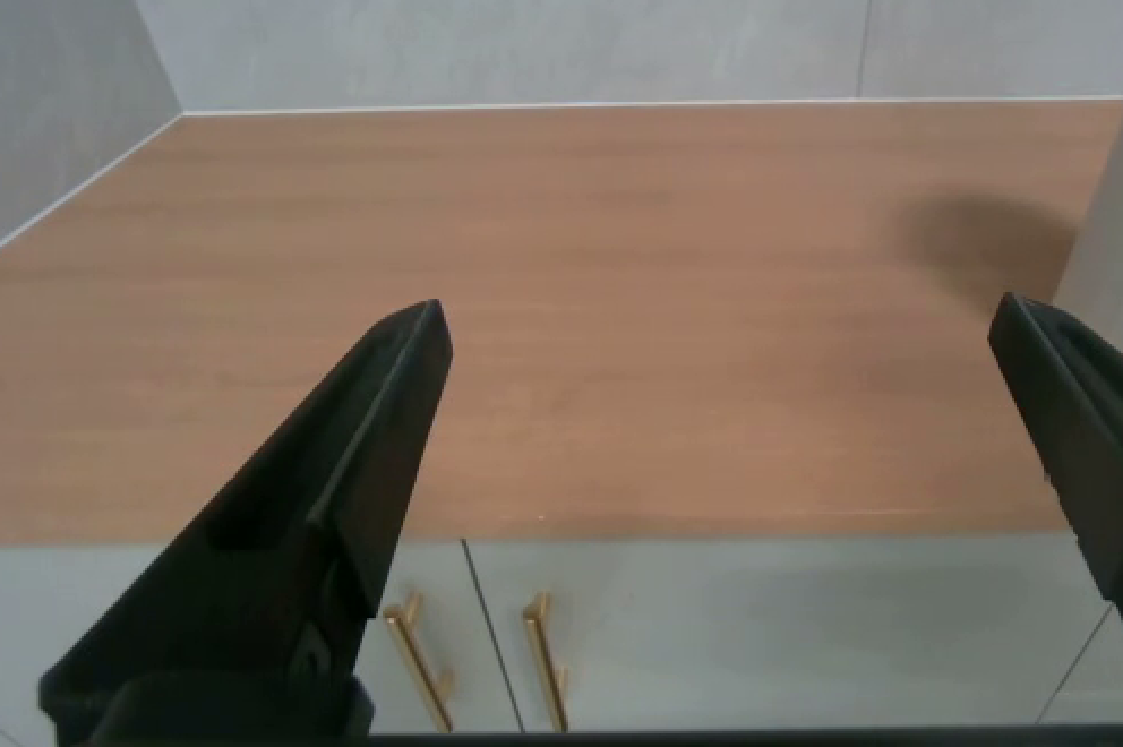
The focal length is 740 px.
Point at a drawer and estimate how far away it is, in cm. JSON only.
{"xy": [741, 634], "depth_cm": 47.1}
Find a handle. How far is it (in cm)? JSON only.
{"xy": [433, 684], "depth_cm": 48.3}
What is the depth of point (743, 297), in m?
0.532
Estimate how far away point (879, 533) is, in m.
0.383
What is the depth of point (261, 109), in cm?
83.2
